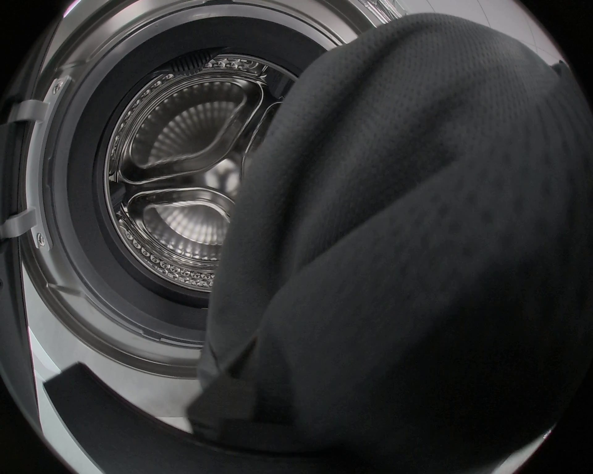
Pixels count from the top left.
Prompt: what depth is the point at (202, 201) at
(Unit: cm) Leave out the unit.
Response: 34.5

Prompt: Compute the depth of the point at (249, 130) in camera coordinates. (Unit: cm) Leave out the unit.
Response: 33.6

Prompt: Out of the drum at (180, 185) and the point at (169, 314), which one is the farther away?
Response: drum at (180, 185)

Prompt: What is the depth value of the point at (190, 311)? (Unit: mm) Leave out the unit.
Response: 153

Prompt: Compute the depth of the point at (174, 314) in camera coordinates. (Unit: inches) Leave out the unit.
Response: 5.2

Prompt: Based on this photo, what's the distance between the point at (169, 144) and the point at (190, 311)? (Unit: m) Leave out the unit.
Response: 0.350

